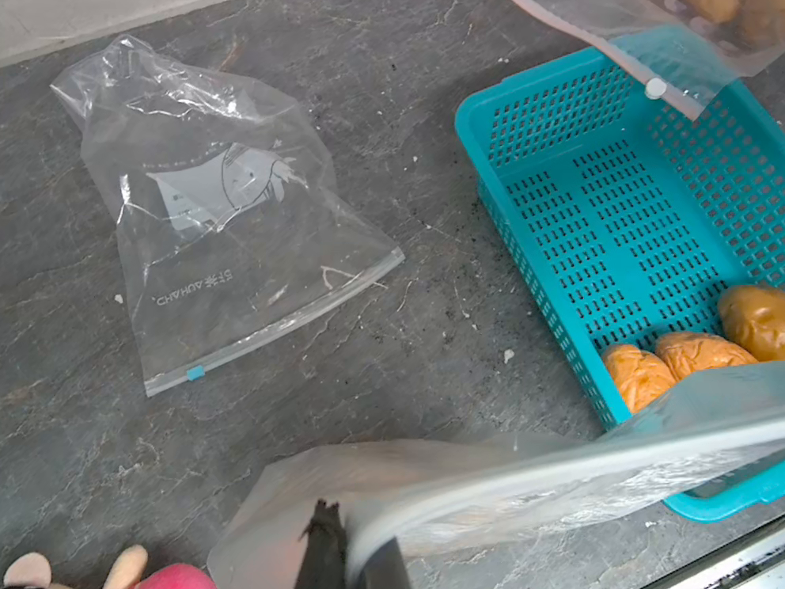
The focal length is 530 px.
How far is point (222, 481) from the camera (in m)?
0.45
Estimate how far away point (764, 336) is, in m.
0.45
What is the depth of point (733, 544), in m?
0.43
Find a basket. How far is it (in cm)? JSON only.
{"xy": [647, 210], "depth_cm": 55.0}
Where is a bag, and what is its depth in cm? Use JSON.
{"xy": [246, 249], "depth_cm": 53.9}
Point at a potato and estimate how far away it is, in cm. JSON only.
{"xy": [763, 315], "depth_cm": 45.1}
